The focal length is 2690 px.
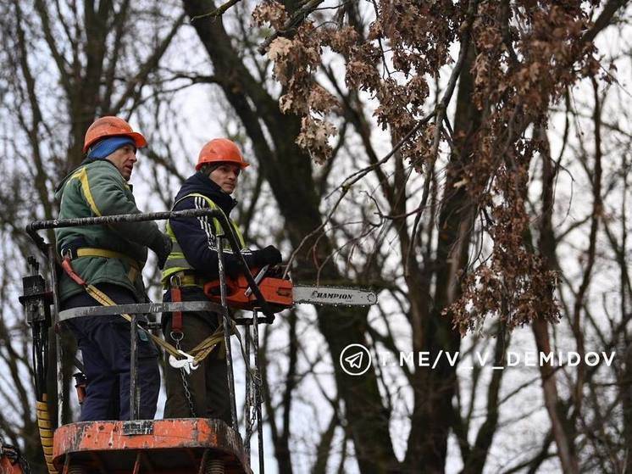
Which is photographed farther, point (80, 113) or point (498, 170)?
point (80, 113)

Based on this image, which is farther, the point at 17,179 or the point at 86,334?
the point at 17,179

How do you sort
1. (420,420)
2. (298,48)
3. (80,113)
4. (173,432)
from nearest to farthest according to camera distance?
1. (173,432)
2. (298,48)
3. (420,420)
4. (80,113)

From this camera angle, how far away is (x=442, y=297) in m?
33.4

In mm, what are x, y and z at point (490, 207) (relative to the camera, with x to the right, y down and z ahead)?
(1067, -181, 16422)

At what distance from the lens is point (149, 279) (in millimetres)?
41125

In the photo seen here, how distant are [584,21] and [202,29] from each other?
1968 centimetres

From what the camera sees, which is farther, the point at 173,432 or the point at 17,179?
the point at 17,179

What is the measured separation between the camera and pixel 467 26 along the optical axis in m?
16.2

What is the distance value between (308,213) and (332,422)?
10791mm

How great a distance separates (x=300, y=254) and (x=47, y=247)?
59.6 ft

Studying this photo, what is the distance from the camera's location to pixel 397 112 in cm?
1686

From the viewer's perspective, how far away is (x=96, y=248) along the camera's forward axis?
1484cm

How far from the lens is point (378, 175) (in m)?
36.7

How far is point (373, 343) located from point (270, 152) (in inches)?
138

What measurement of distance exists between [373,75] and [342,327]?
643 inches

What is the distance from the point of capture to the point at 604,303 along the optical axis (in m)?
37.2

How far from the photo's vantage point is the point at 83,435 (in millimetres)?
13820

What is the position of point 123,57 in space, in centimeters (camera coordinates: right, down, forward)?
(-290, -270, 4050)

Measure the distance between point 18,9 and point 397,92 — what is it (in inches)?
943

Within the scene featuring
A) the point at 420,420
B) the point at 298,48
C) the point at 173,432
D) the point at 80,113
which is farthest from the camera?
the point at 80,113

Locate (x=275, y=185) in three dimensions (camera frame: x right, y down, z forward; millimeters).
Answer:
(-515, -661, 34469)

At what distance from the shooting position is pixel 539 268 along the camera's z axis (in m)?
16.4
